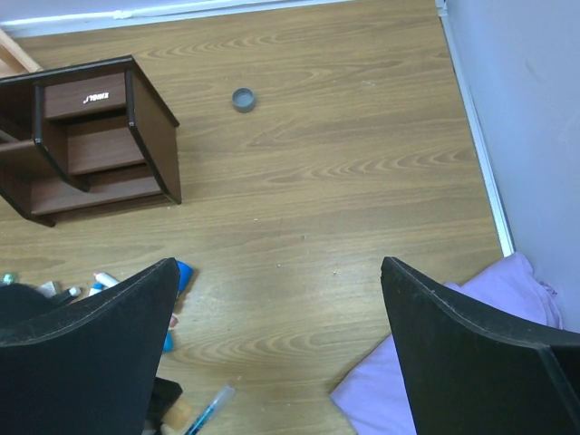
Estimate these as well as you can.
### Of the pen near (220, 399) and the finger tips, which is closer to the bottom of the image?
the pen near (220, 399)

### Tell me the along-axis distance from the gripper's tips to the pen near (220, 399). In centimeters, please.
2.3 centimeters

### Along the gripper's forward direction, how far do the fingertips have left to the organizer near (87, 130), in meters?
0.272 meters

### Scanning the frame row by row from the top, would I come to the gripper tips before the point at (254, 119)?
no

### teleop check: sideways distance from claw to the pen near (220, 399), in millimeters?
76 millimeters left

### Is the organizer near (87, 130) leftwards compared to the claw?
yes

